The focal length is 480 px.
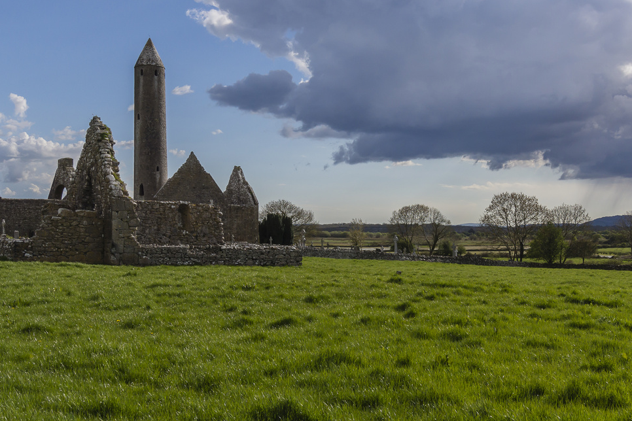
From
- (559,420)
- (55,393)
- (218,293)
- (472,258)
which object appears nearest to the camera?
(559,420)

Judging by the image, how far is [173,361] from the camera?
7688 millimetres

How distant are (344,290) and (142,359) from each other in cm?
759

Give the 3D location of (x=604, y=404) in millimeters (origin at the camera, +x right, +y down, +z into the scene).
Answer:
(3401, 2290, 5301)

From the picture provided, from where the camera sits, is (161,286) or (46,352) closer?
(46,352)

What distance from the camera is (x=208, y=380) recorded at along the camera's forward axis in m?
6.70

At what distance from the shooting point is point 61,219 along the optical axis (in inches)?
1029

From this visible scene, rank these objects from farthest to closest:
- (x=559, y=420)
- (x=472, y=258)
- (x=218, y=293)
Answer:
1. (x=472, y=258)
2. (x=218, y=293)
3. (x=559, y=420)

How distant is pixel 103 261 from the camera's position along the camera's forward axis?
26684 millimetres

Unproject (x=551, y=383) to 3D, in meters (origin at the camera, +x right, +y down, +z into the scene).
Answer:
(3.06, 2.25, 5.92)

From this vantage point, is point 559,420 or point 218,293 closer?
point 559,420

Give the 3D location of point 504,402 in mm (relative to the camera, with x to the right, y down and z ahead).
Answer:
(2205, 2249, 5396)

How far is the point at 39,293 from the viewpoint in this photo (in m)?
13.9

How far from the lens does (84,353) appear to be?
8.29m

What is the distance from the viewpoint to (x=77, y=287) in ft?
49.3

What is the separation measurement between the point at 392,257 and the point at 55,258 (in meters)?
29.7

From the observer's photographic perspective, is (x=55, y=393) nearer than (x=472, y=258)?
Yes

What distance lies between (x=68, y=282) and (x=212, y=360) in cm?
1057

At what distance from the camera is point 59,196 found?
166ft

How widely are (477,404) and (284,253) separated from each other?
2250 cm

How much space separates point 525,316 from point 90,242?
2277cm

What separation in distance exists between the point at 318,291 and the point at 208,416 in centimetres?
875

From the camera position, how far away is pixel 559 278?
94.9 feet
